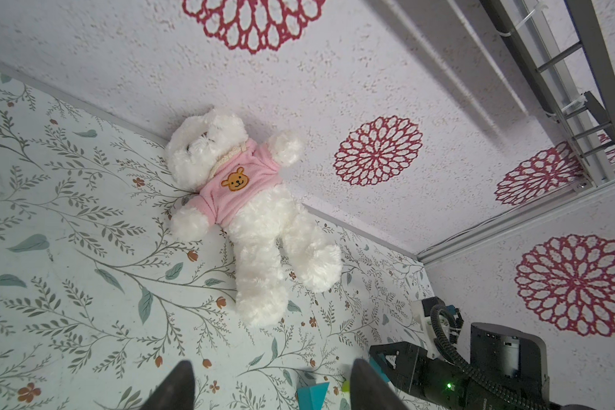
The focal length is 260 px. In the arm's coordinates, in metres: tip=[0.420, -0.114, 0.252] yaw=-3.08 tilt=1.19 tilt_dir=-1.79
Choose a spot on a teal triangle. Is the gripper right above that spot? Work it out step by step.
Teal triangle: pixel (310, 395)
Spot straight below the gripper: (137, 407)
Gap right in the picture ~ 0.205 m
Gap up in the picture ~ 0.016 m
Picture right, in the arm's axes = (cos(yaw), sin(yaw)) = (cos(-3.08), sin(-3.08)) = (-0.998, -0.062)
Picture up, in the arm's axes = (-sin(yaw), cos(yaw)) = (0.062, -0.998)
Move = gap right * picture right + gap up * picture up = 0.205 * (-0.998, -0.062) + 0.016 * (0.062, -0.998) = (-0.204, -0.029) m
Target = tip + move = (0.420, -0.114) + (-0.204, -0.029) = (0.216, -0.143) m
Distance to move = sqrt((-0.204)**2 + (-0.029)**2) = 0.206 m
Lined up (within 0.02 m)? 0.206 >= 0.02, so no
